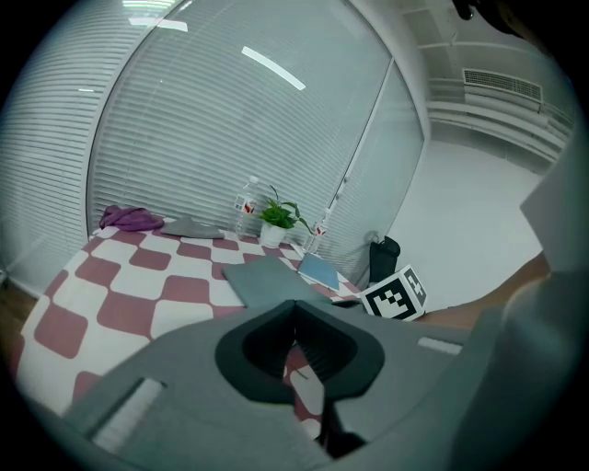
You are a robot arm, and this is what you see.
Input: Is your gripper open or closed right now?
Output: Open
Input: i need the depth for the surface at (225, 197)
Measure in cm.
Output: 49.2 cm.
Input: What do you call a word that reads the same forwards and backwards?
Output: A word that reads the same in both directions is called a palindrome.
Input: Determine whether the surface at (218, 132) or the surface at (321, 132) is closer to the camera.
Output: The surface at (218, 132).
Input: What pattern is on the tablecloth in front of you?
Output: Red and white checks
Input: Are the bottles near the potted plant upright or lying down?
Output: Upright
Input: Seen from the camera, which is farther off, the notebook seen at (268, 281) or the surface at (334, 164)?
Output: The surface at (334, 164).
